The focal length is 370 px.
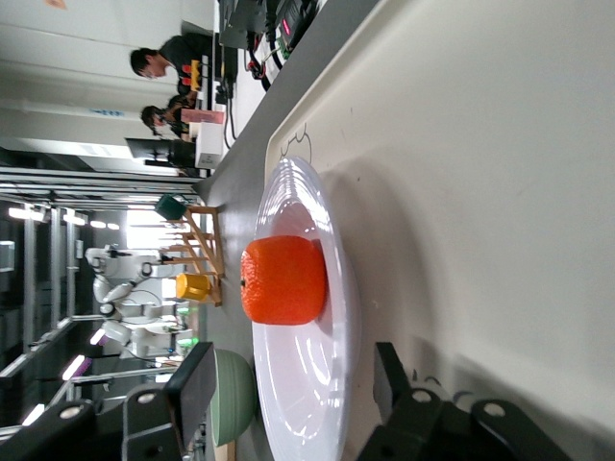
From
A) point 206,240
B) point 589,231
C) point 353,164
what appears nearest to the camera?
point 589,231

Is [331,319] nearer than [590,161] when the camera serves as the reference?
No

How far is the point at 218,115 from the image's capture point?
42.55 inches

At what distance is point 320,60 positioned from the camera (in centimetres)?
31.4

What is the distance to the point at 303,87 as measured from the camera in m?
0.360

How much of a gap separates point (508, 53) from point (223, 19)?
1.818 feet

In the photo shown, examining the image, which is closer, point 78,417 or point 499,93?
point 78,417

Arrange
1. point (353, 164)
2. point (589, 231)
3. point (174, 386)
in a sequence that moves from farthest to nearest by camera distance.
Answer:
point (353, 164) → point (174, 386) → point (589, 231)

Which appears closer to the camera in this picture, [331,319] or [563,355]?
[563,355]

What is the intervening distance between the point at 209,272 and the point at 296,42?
75.5 cm

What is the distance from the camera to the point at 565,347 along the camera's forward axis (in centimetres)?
10.4

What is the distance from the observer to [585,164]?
0.335ft

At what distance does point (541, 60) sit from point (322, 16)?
9.57 inches

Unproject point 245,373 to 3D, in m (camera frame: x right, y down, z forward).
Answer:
(-0.093, 0.203, 0.534)

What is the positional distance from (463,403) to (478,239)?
63mm

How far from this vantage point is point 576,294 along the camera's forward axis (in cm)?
10.2

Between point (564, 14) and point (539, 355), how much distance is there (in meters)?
0.102

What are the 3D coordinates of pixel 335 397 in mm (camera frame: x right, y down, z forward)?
(12, 77, 174)

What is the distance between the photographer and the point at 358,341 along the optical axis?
213mm

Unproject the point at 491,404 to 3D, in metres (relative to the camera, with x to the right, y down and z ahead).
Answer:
(0.051, 0.048, 0.103)

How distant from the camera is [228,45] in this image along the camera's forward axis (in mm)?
605

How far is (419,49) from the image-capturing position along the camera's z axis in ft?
0.575
